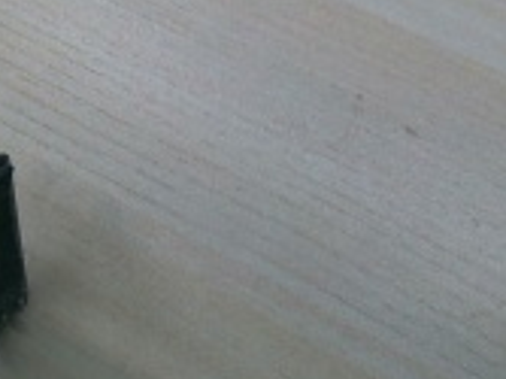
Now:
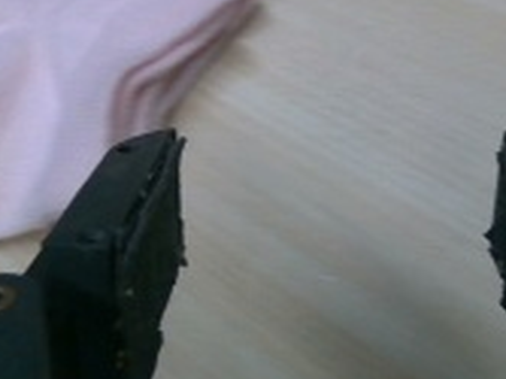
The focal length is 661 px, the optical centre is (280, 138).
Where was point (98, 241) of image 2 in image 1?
on the gripper
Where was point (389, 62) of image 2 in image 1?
out of view
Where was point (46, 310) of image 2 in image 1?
on the gripper
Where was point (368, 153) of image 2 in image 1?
out of view
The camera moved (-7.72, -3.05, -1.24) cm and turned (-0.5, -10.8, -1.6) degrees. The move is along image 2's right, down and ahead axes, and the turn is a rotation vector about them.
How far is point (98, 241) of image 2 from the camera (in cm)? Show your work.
Same point in image 1: it moves with the camera, so can't triangulate
Depth ~ 6.9 cm
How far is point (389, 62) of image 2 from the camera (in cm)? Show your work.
Same point in image 1: out of view, so can't triangulate
Depth ~ 15.5 cm
